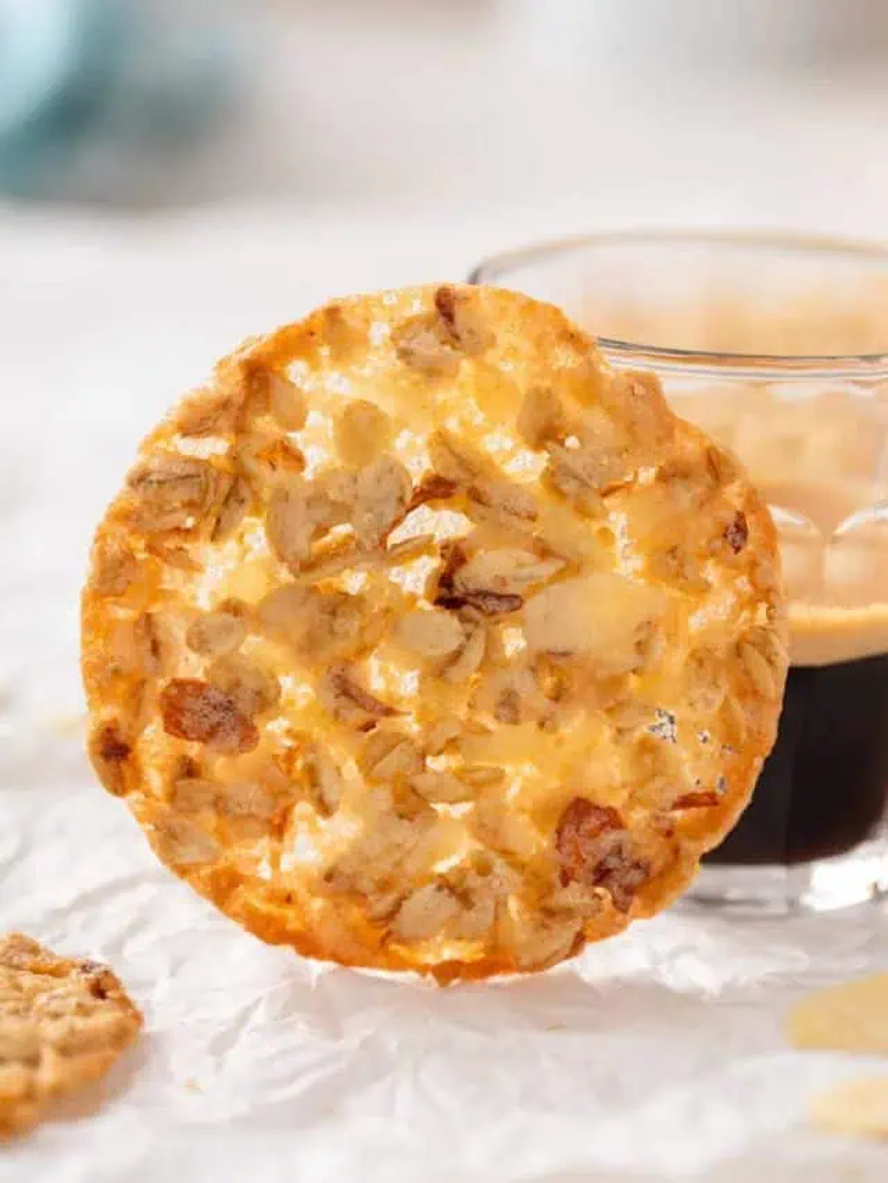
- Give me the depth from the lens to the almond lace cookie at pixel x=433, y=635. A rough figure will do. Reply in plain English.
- The range from the camera to the almond lace cookie at pixel x=433, y=635 is 12 in.
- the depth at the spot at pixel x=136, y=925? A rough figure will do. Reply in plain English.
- The distance from the camera to the spot at pixel x=136, y=925 is 13 in.
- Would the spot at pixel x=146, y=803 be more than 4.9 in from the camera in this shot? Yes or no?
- yes
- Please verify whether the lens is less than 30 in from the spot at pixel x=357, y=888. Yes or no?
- yes
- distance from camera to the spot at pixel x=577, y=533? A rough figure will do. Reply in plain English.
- The spot at pixel x=577, y=533 lies at roughly 12 in from the camera.
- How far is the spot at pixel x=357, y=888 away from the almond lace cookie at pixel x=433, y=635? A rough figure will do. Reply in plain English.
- The real-world distance between the spot at pixel x=357, y=888 and the almond lace cookie at pixel x=433, y=635 is approximately 1 in.
